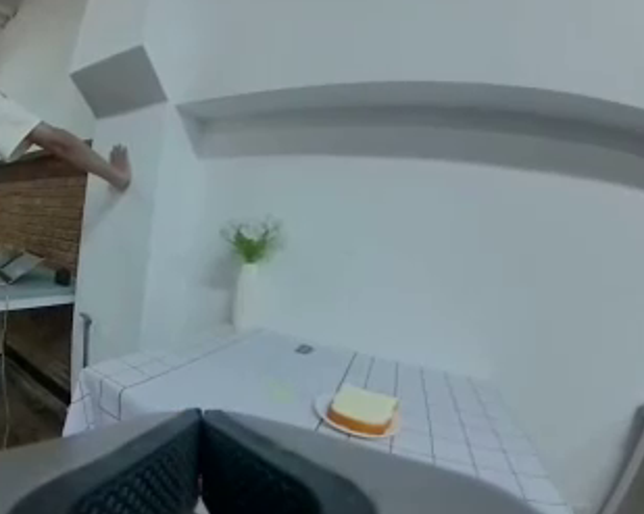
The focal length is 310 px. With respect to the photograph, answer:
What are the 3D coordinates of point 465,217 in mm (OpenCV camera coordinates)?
(387, -102, 870)

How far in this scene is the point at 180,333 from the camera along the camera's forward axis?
1058 millimetres

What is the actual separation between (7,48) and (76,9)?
110.8 centimetres

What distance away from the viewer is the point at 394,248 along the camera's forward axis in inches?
35.85

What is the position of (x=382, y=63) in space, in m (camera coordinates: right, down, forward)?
(0.179, -0.484, 0.766)

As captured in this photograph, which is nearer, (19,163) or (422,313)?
(422,313)

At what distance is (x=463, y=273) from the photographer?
0.868m

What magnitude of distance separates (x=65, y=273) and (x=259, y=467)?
1.397 metres

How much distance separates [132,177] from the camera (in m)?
0.905

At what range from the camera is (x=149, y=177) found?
2.909 feet

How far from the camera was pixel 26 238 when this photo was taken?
135.7 centimetres

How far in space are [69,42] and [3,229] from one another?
1.393 meters

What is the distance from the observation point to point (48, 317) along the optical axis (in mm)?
1247

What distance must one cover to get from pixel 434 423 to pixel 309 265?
0.542 meters

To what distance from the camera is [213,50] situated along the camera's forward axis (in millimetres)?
877

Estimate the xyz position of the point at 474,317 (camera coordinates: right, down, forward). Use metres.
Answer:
(0.409, 0.156, 0.859)

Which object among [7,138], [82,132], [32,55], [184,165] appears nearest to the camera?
[7,138]

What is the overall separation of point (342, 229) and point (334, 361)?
36.7 centimetres

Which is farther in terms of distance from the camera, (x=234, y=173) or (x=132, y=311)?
(x=234, y=173)

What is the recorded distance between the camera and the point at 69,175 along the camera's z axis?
1263 mm

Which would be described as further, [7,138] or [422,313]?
[422,313]

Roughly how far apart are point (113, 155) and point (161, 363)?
807 mm

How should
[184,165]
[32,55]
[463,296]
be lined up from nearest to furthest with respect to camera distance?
[463,296]
[184,165]
[32,55]
